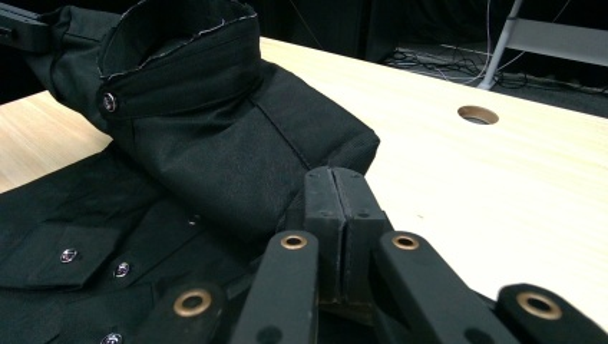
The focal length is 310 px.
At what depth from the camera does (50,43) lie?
9.91 inches

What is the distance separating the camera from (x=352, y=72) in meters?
0.513

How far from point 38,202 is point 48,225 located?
45mm

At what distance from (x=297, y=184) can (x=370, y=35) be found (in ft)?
5.988

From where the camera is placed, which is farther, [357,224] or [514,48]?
[514,48]

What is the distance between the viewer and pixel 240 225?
0.185 metres

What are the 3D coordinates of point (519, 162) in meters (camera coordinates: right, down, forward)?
(0.229, -0.009, 0.327)

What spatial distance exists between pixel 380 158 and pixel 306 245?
27.8cm

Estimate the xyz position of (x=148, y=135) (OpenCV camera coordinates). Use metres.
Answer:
(-0.098, -0.023, 0.197)

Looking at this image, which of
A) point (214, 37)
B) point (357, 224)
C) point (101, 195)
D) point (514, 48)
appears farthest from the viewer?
point (514, 48)

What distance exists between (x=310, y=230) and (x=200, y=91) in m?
0.142

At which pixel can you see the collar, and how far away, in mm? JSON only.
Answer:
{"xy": [179, 50], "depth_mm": 176}

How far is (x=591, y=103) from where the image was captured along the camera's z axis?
1.681 m

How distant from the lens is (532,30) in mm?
1553

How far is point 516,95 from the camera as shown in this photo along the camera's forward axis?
1.763 meters

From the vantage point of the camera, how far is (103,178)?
1.016 feet

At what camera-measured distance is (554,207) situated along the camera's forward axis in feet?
0.911

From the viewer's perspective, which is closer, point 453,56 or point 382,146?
point 382,146
